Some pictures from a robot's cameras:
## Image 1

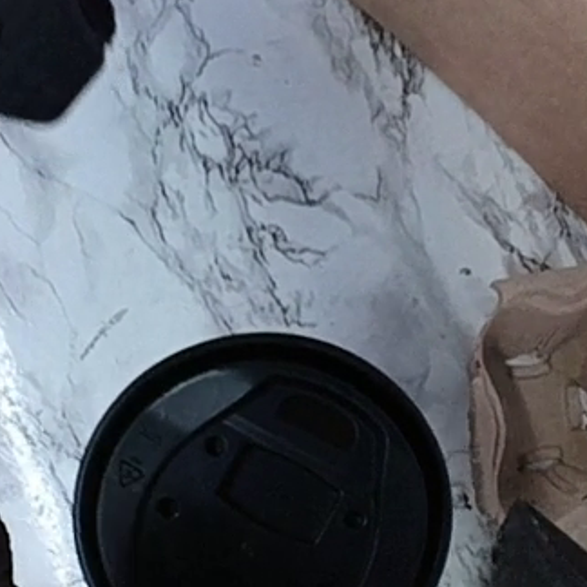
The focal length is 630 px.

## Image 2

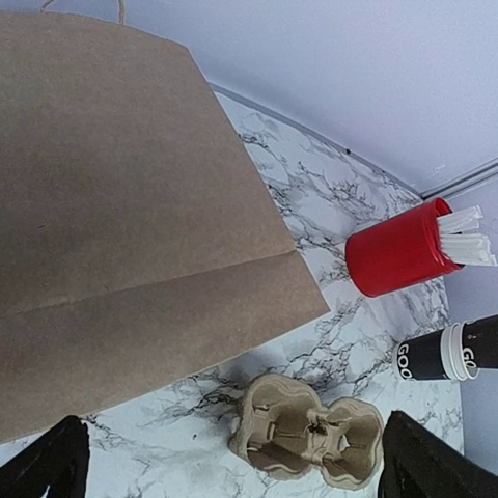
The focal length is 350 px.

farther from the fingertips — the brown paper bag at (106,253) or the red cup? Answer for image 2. red cup
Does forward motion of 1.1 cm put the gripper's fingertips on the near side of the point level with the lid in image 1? yep
